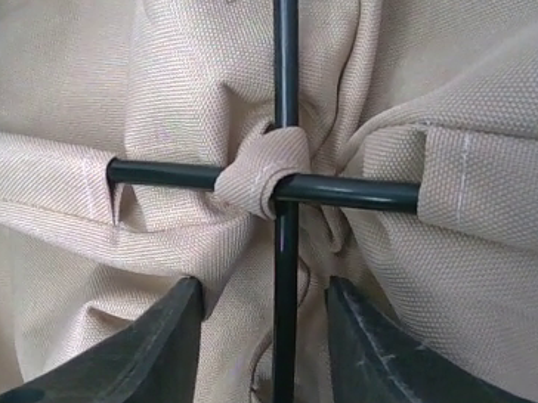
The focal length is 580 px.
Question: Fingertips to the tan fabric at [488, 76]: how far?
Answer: 7.5 centimetres

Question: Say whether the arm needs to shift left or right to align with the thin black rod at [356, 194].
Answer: right

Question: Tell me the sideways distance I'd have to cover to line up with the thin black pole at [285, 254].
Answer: 0.5 centimetres right

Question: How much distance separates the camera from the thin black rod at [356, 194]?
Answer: 12.1 centimetres

